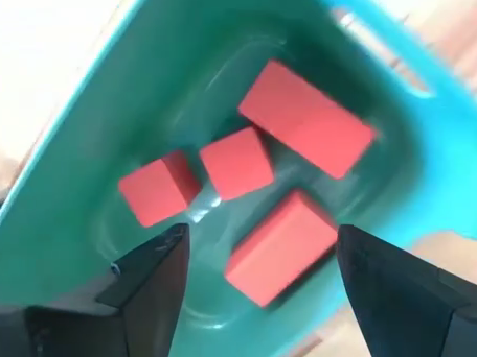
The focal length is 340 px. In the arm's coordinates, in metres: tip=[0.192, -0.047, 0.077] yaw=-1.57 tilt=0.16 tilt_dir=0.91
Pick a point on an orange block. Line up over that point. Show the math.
Orange block: pixel (293, 237)
Going straight down, the gripper lands at: (276, 176)
Error right in the picture ≈ 0.009 m
Error up in the picture ≈ -0.026 m
Picture right, in the arm's axes = (cos(yaw), sin(yaw)) = (cos(-1.57), sin(-1.57)) = (0.001, -1.000)
Picture up, in the arm's axes = (-sin(yaw), cos(yaw)) = (1.000, 0.001)
Move = error right × picture right + error up × picture up = 0.009 × (0.001, -1.000) + (-0.026) × (1.000, 0.001) = (-0.026, -0.009) m
Goal = tip + move = (0.192, -0.047) + (-0.026, -0.009) = (0.166, -0.056) m
Length of the move = √((-0.026)² + (-0.009)²) = 0.028 m
Lined up before the move (within 0.02 m)? 0.028 ≥ 0.02, so no
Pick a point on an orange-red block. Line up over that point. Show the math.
Orange-red block: pixel (160, 189)
Going straight down, the gripper lands at: (276, 176)
Error right in the picture ≈ -0.060 m
Error up in the picture ≈ -0.001 m
Picture right, in the arm's axes = (cos(yaw), sin(yaw)) = (cos(-1.57), sin(-1.57)) = (0.001, -1.000)
Picture up, in the arm's axes = (-sin(yaw), cos(yaw)) = (1.000, 0.001)
Move = error right × picture right + error up × picture up = -0.060 × (0.001, -1.000) + (-0.001) × (1.000, 0.001) = (-0.001, 0.060) m
Goal = tip + move = (0.192, -0.047) + (-0.001, 0.060) = (0.191, 0.013) m
Length of the move = √((-0.001)² + 0.060²) = 0.060 m
Lined up before the move (within 0.02 m)? 0.060 ≥ 0.02, so no
